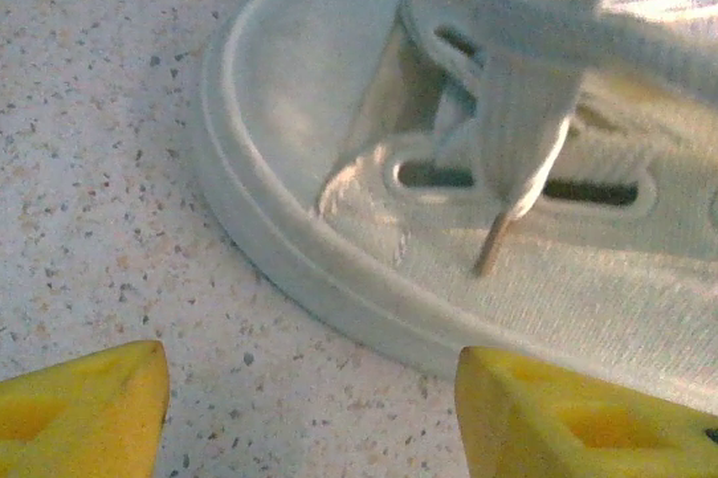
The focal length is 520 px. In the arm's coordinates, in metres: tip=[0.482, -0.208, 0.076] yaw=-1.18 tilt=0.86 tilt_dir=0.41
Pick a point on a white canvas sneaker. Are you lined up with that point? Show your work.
White canvas sneaker: pixel (382, 121)
Going straight down, the gripper lands at: (316, 383)
Gap right in the picture ≈ 0.016 m
Gap up in the picture ≈ 0.057 m
Picture right, in the arm's axes = (cos(yaw), sin(yaw)) = (cos(-1.18), sin(-1.18)) = (0.381, -0.925)
Picture up, in the arm's axes = (-sin(yaw), cos(yaw)) = (0.925, 0.381)
Move = gap right × picture right + gap up × picture up = 0.016 × (0.381, -0.925) + 0.057 × (0.925, 0.381) = (0.059, 0.007) m
Goal = tip + move = (0.482, -0.208) + (0.059, 0.007) = (0.541, -0.201) m
Distance to move = √(0.059² + 0.007²) = 0.059 m
Lined up (within 0.02 m)? 0.059 ≥ 0.02, so no
